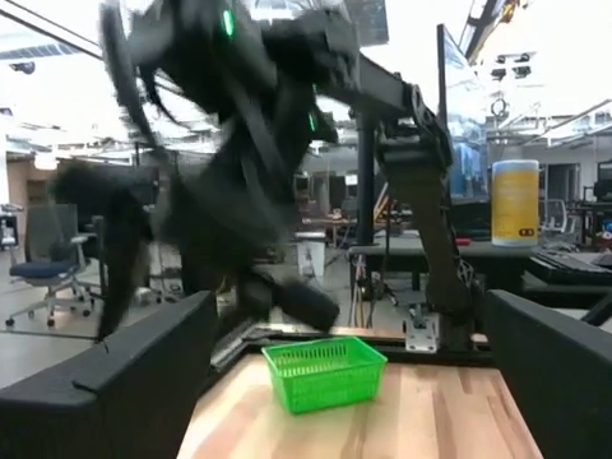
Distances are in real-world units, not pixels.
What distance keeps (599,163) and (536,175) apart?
4.556 m

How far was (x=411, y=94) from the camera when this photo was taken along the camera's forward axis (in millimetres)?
456

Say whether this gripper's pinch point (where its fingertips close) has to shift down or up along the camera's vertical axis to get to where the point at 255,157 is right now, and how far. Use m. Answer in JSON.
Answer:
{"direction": "up", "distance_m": 0.063}

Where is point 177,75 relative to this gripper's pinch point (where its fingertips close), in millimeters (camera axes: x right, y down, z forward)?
(-77, -97, 100)

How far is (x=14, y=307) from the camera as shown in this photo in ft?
13.942

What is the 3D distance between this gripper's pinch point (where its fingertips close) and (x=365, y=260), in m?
1.003

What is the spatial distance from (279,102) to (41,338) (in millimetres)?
3925

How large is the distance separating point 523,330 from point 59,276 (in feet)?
13.831

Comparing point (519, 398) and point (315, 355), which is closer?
point (519, 398)

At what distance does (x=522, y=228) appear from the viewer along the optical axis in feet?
3.264

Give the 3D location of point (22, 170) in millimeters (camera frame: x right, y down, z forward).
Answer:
(-3485, -729, 5127)

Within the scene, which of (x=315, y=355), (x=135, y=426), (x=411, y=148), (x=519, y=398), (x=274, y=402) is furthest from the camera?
(x=315, y=355)

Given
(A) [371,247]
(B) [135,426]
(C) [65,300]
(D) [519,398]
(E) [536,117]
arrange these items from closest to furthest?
(B) [135,426] → (D) [519,398] → (A) [371,247] → (C) [65,300] → (E) [536,117]

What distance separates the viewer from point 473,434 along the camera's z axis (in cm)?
47.0

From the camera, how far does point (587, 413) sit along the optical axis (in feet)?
0.235

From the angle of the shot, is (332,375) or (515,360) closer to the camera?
(515,360)

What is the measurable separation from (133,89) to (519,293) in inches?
39.27

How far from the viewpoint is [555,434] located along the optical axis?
0.263 feet

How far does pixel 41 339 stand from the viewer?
336.1 cm

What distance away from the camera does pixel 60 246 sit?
3779 millimetres

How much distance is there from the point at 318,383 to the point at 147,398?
490mm

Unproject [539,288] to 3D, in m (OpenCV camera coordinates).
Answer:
(0.552, 0.140, 0.953)

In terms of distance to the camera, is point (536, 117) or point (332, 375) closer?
point (332, 375)

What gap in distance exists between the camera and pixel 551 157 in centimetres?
465.8

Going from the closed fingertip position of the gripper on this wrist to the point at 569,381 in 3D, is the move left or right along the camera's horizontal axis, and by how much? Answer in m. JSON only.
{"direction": "right", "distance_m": 0.037}

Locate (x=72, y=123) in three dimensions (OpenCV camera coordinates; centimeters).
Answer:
(-274.6, -125.1, 489.8)

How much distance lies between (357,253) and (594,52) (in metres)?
4.578
